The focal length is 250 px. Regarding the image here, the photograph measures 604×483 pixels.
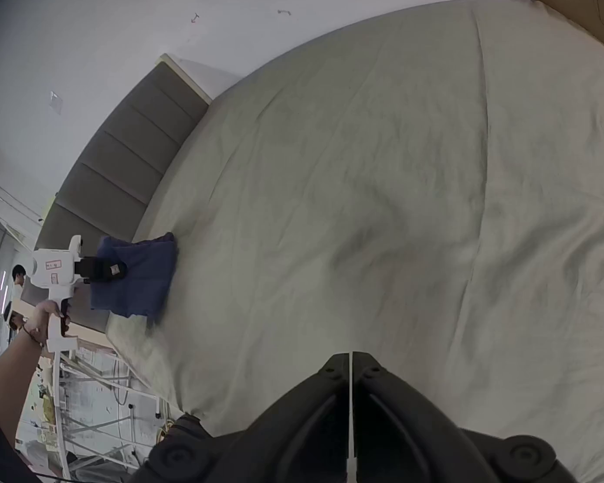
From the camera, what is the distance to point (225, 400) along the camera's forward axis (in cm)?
25.8

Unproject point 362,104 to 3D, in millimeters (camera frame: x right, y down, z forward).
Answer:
(90, -225, 356)

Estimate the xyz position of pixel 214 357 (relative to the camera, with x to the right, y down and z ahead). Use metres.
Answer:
(-0.122, 0.150, 0.296)

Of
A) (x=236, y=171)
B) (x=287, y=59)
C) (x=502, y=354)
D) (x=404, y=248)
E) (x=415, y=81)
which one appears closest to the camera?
(x=502, y=354)

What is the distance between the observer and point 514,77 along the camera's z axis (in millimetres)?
216

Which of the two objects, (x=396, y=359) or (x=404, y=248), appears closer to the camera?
(x=396, y=359)

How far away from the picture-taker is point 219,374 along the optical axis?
0.919ft

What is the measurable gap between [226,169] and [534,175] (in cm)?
52.9

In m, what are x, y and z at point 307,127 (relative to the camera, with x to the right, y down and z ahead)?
(0.004, -0.201, 0.408)

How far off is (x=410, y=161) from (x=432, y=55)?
0.959 ft

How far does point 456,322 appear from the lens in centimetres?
16.2

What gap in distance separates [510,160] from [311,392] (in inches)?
10.74

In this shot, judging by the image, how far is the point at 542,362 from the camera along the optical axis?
106 millimetres

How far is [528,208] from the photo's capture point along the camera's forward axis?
0.157 metres

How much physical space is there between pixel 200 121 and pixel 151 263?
0.827m

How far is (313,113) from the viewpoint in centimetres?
42.1

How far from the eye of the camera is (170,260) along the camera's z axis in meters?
0.467

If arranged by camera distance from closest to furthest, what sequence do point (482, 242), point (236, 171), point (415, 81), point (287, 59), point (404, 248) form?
point (482, 242), point (404, 248), point (415, 81), point (236, 171), point (287, 59)

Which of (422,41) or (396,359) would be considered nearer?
(396,359)

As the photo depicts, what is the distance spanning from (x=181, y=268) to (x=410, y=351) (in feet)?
1.369

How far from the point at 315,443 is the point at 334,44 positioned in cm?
87.5

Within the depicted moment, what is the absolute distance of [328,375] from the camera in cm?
8.5

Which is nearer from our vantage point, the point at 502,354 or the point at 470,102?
the point at 502,354
